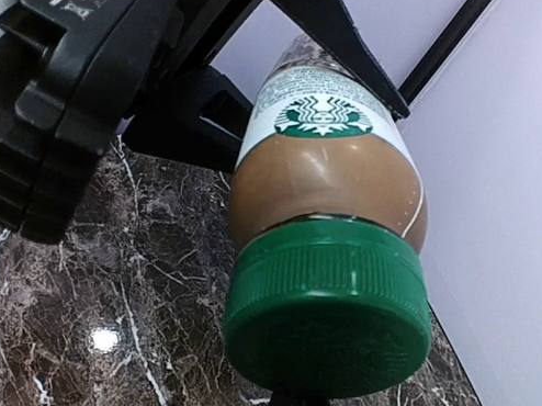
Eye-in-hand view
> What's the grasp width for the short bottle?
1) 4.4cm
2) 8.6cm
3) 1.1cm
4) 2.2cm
1
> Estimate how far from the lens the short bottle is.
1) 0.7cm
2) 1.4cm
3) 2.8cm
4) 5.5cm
4
